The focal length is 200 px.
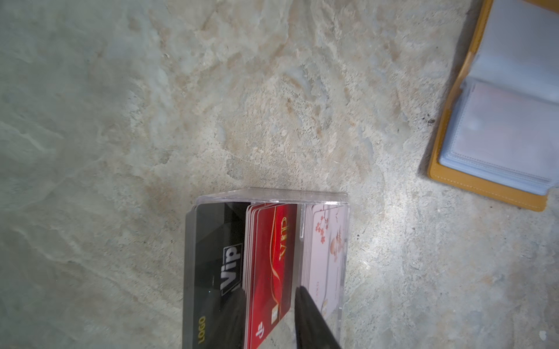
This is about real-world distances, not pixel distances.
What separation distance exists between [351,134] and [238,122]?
0.103 m

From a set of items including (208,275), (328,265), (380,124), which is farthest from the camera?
(380,124)

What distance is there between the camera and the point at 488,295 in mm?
182

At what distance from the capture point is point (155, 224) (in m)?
0.185

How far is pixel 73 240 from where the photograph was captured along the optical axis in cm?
18.8

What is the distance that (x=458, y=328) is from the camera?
185 millimetres

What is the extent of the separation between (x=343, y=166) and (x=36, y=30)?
0.300 meters

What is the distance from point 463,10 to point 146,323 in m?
0.392

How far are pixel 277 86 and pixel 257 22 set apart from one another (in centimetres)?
5.5

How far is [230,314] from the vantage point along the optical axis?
7.4 centimetres

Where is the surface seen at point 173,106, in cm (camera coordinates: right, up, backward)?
(-8.7, 6.8, -17.7)

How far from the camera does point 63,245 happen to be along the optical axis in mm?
188

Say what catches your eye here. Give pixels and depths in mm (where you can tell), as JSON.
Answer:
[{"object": "red credit cards", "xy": [272, 265], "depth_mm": 133}, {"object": "acrylic box", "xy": [272, 195]}]

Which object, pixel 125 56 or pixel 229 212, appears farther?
pixel 125 56

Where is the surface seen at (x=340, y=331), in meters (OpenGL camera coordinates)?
(0.070, -0.131, -0.188)

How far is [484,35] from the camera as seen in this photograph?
6.22 inches

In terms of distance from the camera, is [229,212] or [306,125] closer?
[229,212]

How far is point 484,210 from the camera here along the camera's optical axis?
178 millimetres
